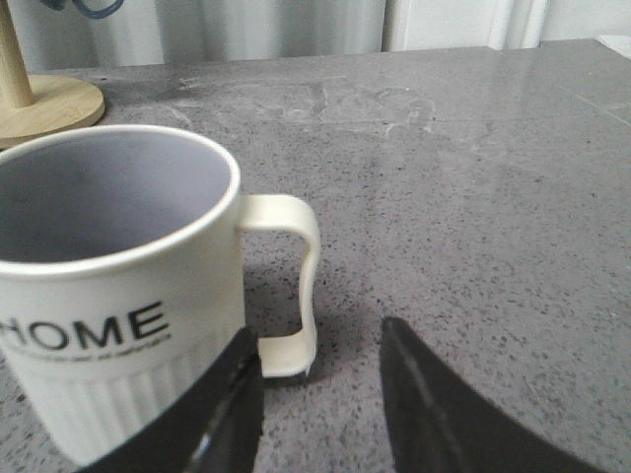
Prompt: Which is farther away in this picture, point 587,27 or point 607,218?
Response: point 587,27

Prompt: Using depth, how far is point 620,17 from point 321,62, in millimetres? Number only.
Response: 405

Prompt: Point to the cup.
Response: 119,286

